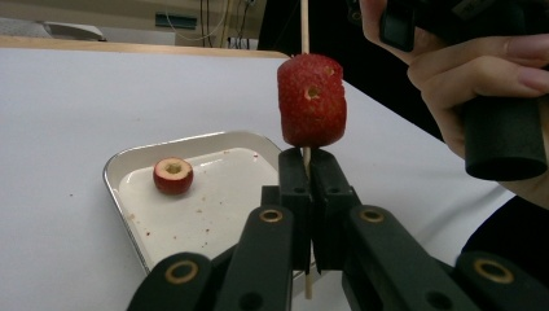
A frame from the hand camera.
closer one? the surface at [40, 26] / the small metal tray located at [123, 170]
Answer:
the small metal tray located at [123, 170]
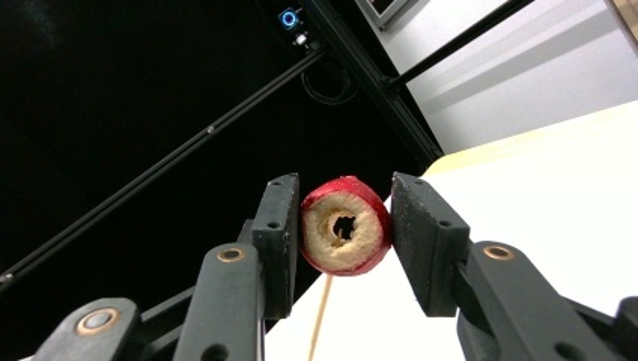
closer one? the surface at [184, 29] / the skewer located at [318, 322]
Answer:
the skewer located at [318, 322]
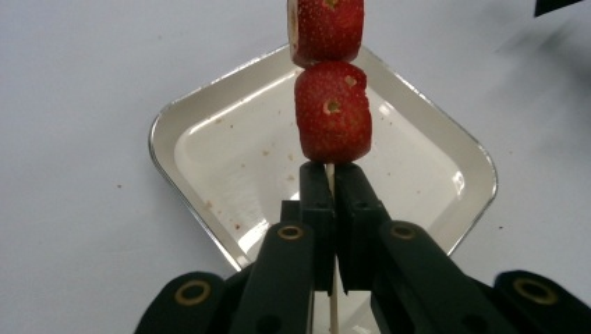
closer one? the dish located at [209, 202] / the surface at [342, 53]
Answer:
the surface at [342, 53]
